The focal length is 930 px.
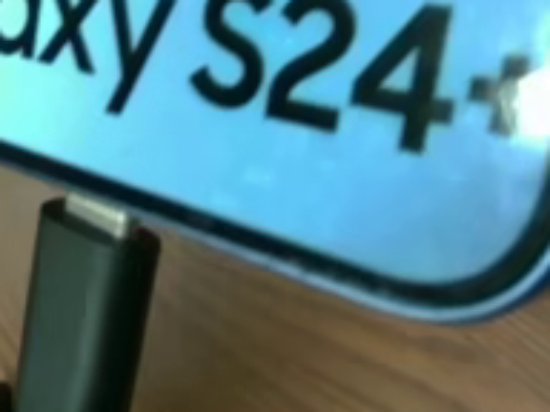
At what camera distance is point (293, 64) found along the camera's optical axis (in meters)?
0.06

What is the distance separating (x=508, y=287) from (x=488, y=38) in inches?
0.55

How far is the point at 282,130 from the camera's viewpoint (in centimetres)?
6.2

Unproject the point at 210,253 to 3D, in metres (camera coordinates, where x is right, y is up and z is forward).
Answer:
(-0.032, -0.022, 0.447)

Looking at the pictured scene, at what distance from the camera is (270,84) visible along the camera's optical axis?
0.206 feet

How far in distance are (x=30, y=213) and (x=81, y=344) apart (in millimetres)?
491

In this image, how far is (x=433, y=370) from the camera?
1.192 ft

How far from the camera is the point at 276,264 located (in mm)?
64

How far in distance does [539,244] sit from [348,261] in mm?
11

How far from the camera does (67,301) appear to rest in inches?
3.28

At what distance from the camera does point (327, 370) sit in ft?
1.30

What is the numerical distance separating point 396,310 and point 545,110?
15 mm

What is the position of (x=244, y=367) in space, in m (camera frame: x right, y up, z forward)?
(-0.015, -0.072, 0.425)

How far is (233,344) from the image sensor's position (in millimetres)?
432

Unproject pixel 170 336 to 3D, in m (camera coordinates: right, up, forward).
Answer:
(-0.053, -0.064, 0.461)

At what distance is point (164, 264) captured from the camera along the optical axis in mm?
467
